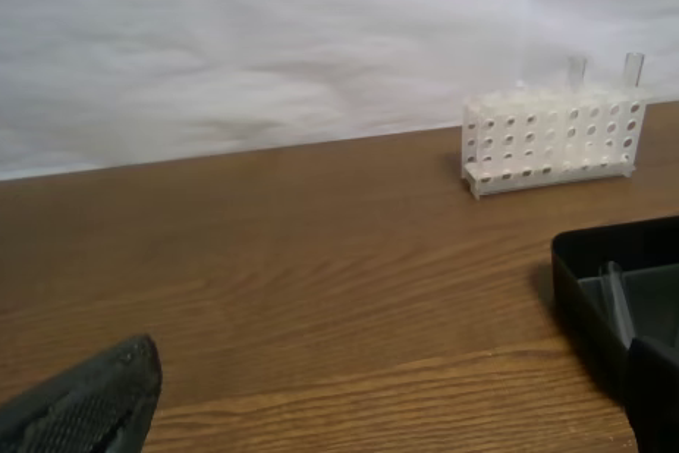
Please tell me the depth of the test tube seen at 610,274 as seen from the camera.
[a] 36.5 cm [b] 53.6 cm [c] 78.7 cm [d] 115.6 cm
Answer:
a
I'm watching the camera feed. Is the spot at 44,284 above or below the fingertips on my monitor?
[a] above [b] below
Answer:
a
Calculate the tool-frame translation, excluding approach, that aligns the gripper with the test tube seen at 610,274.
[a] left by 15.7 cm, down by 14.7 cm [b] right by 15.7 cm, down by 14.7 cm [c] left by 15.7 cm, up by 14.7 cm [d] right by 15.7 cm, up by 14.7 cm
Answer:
b
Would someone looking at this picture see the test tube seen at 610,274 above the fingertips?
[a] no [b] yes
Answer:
b
